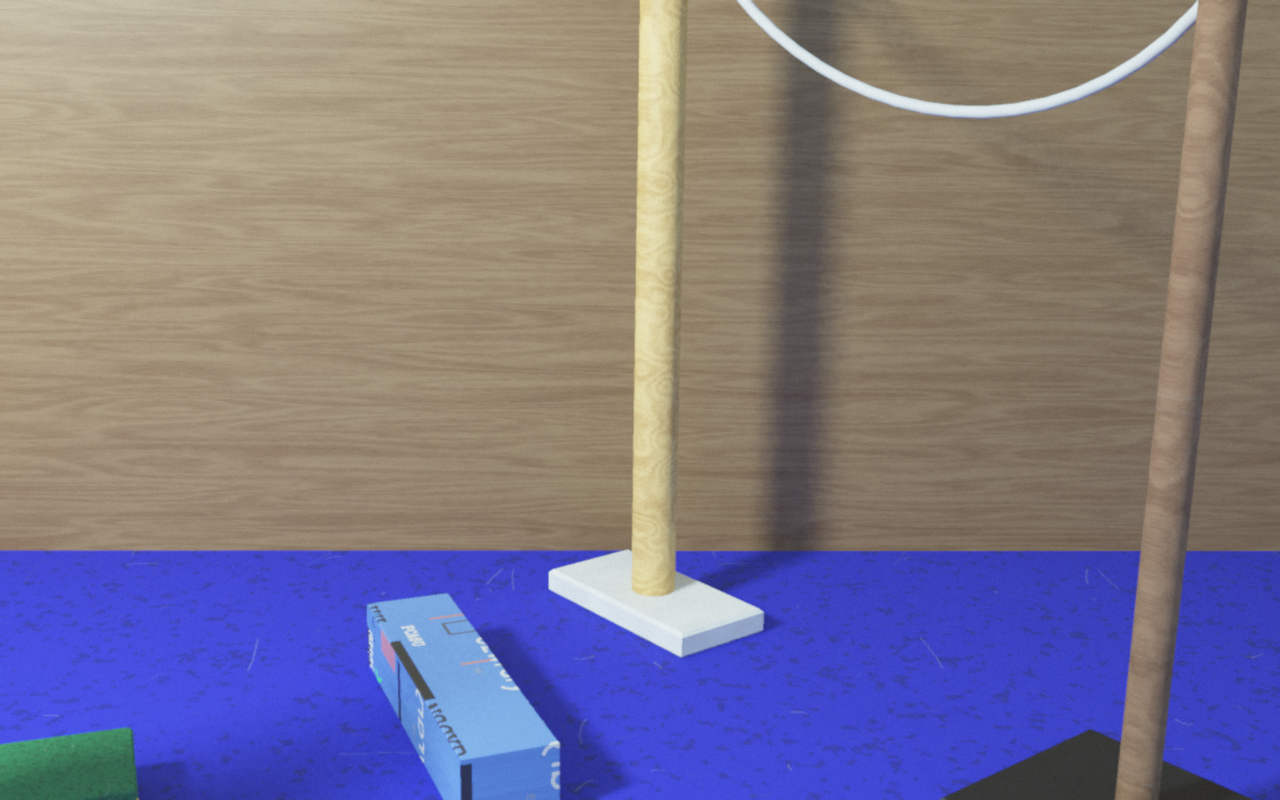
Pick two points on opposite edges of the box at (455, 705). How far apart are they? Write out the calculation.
Actual span: about 5.7 cm
Opposite edges: (407, 732), (509, 676)
Span in the image = sqrt((509 - 407)^2 + (732 - 676)^2) = 116 px
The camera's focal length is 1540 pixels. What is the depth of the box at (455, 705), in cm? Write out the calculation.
Depth = focal length * actual span / span in the image = 1540 * 5.7 / 116 = 75.7 cm
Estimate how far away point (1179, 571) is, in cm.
63.2
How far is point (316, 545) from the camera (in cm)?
101.2
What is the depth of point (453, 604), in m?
0.833
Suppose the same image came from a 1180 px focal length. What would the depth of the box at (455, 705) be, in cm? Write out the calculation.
Depth = focal length * actual span / span in the image = 1180 * 5.7 / 116 = 58.0 cm
